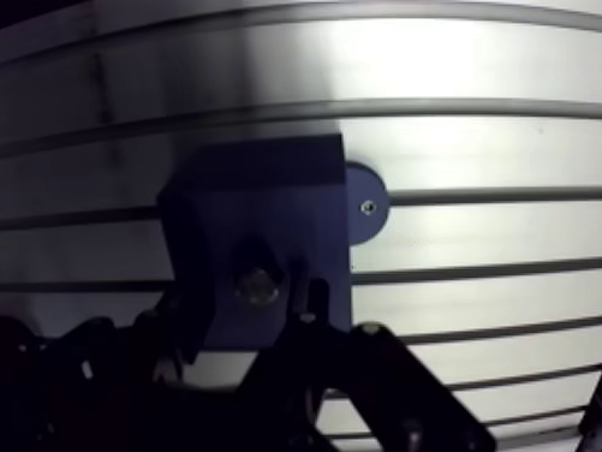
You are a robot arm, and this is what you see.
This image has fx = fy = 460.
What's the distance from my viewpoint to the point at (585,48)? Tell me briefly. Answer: 19.6 cm or so.
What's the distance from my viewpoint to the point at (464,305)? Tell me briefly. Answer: 27.3 cm or so.
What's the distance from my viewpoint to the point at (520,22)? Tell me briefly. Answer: 19.8 cm or so.
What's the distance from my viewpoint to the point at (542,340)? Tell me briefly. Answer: 28.4 cm or so.
